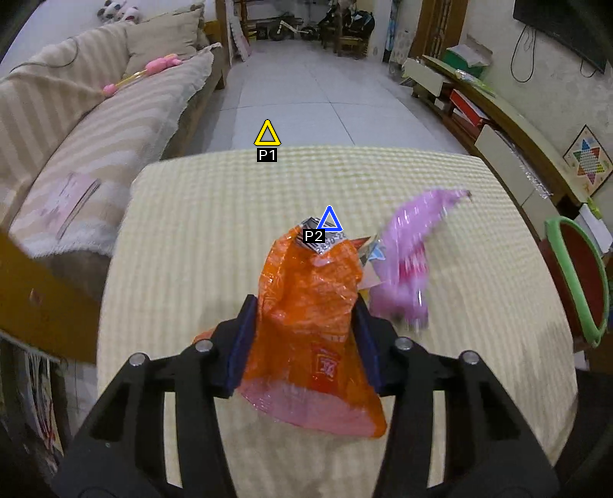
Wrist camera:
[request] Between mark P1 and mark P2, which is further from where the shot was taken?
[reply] Mark P1
